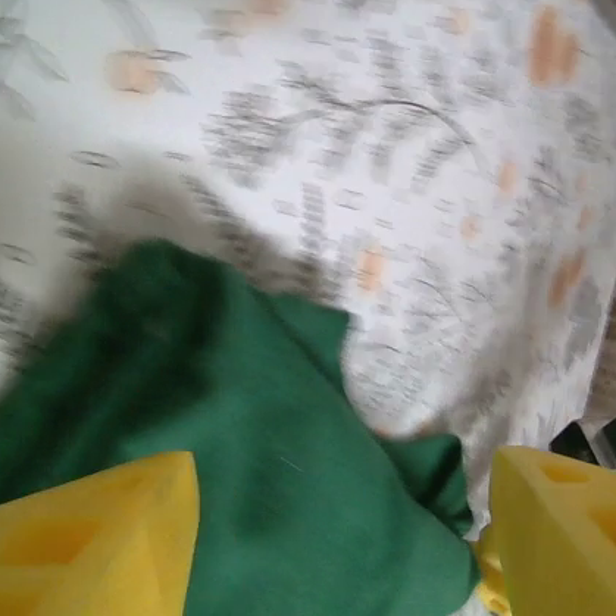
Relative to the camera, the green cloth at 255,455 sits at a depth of 12.2 cm.
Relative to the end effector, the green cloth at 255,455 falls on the left.
